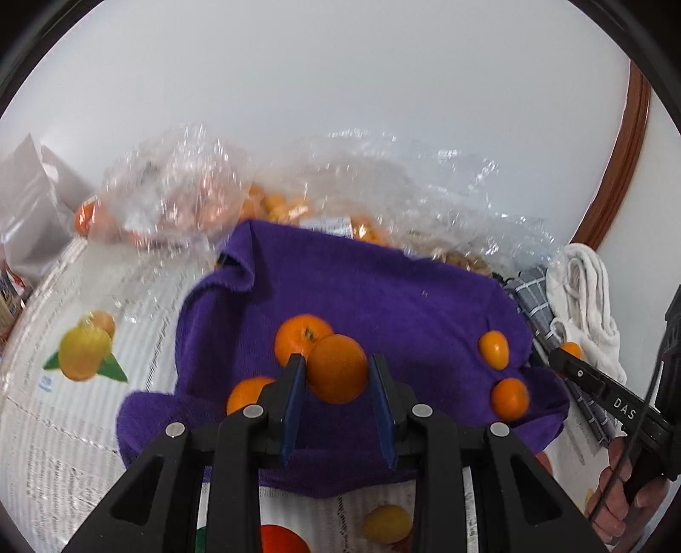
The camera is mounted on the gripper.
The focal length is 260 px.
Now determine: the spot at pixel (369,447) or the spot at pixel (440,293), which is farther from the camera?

Of the pair the spot at pixel (369,447) and the spot at pixel (440,293), the one farther out is the spot at pixel (440,293).

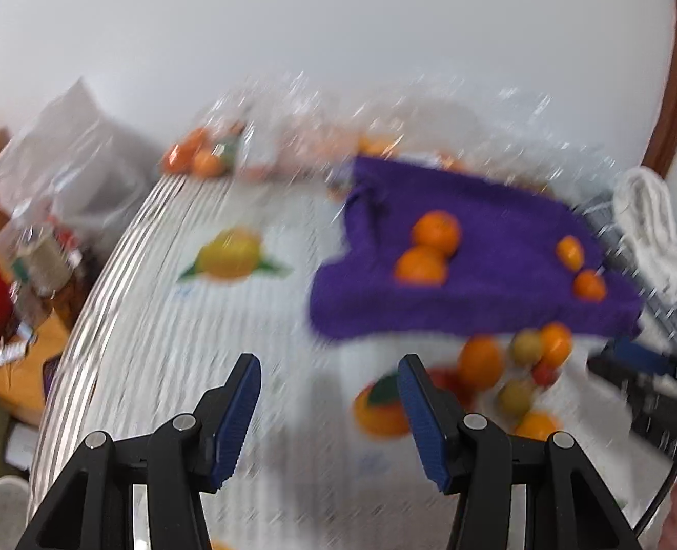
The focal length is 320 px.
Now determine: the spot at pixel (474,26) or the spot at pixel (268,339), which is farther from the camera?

Of the pair the spot at pixel (474,26) and the spot at pixel (268,339), the one farther out is the spot at pixel (474,26).

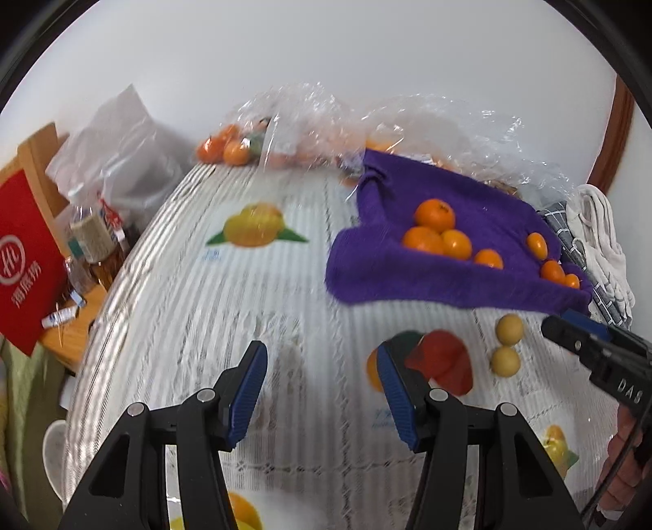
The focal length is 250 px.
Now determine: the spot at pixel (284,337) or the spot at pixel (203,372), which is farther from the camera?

Of the pair the spot at pixel (284,337) and the spot at pixel (203,372), the one farther out is the spot at pixel (284,337).

